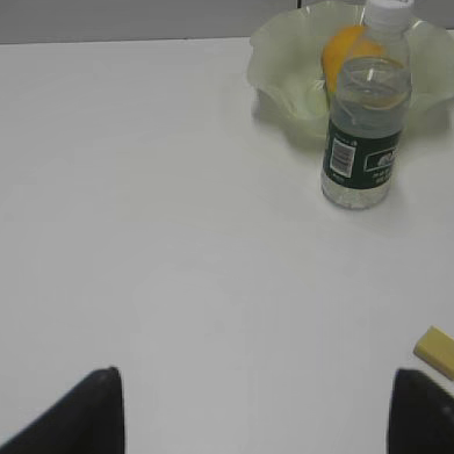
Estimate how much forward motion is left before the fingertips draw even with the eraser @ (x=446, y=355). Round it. Approx. 23cm.
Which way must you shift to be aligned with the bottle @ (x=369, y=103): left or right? Right, no doubt.
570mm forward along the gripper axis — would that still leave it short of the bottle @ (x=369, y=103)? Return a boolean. False
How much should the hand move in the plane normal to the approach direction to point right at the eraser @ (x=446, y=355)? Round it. Aligning the claw with the eraser @ (x=446, y=355) in the gripper's frame takes 13cm to the right and 12cm down.
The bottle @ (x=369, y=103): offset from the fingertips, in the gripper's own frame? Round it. You'd move 9cm to the right, 3cm up and 33cm forward.
